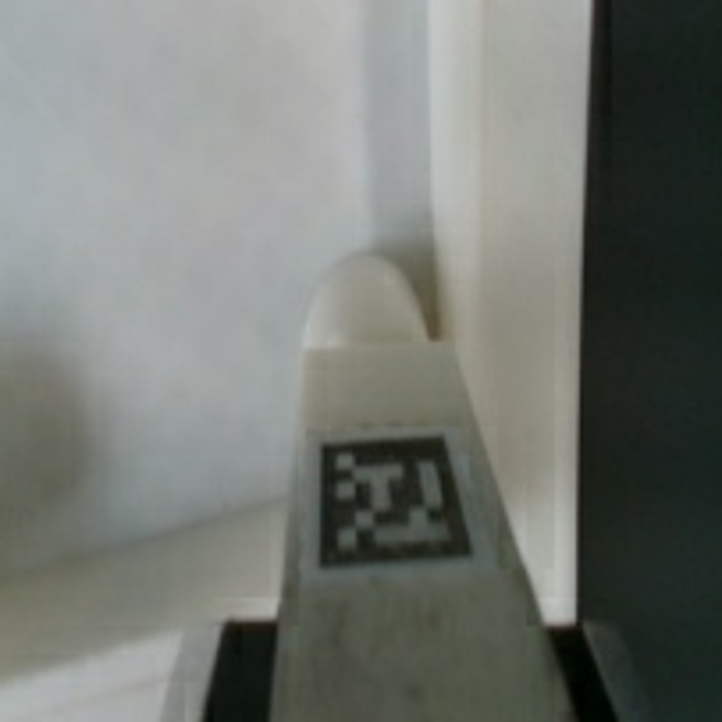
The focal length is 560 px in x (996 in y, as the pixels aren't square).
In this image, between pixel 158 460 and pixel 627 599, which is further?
pixel 627 599

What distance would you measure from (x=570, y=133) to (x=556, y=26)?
0.01 metres

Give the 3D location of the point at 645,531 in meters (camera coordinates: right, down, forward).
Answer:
(0.085, 0.029, 0.168)

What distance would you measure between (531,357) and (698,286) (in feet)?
0.20

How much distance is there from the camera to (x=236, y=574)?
5.48 inches

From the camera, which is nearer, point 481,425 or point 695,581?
point 481,425

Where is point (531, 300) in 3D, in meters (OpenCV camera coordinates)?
(0.037, -0.007, 0.121)

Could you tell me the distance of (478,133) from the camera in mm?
113

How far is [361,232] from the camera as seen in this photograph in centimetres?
14.1

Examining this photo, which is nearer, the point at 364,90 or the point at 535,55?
the point at 535,55

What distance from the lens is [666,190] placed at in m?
0.15

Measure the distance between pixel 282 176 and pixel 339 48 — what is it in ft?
0.07

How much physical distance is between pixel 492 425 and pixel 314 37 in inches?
2.54

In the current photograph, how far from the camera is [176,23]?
12.7 cm

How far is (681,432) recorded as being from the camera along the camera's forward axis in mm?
162

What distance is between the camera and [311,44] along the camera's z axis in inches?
5.13

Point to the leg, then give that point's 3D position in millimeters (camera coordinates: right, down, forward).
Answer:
(368, 304), at (2, -7, 130)

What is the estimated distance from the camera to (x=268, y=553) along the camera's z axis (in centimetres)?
14.2
